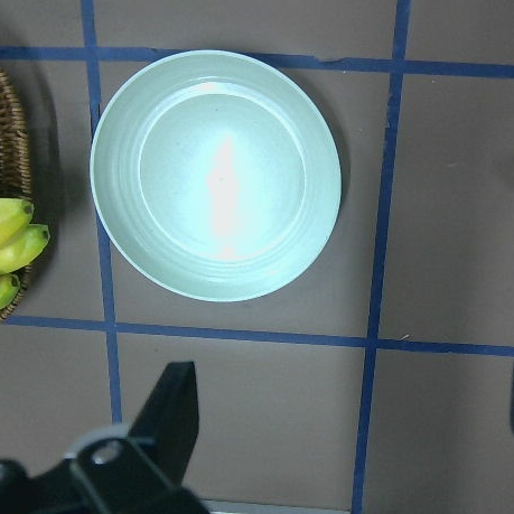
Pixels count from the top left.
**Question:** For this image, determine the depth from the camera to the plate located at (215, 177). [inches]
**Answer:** Roughly 16.9in.

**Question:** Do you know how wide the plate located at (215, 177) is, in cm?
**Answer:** Roughly 19.7cm.

